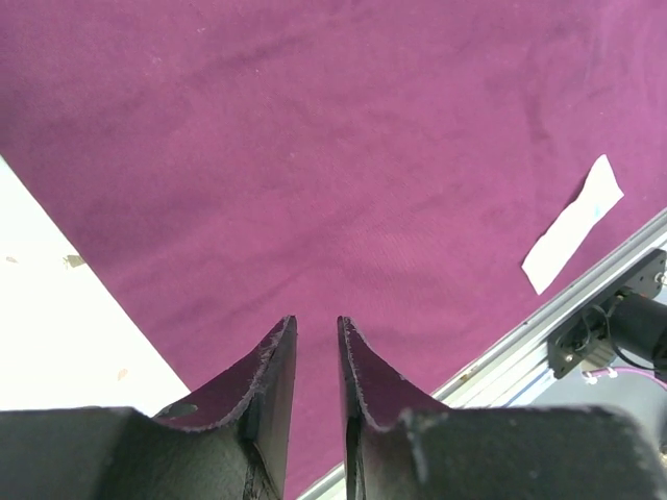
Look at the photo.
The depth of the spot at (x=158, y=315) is 22 centimetres.
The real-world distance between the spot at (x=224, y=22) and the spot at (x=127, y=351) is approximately 17 centimetres.
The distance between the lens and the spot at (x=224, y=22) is 18 centimetres.
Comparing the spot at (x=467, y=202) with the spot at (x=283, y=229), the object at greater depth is the spot at (x=467, y=202).
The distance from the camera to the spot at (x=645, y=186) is 42 centimetres.
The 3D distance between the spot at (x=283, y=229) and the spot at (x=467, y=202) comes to 14 centimetres.
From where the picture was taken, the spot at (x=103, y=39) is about 16 centimetres away.
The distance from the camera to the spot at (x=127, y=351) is 22 centimetres.
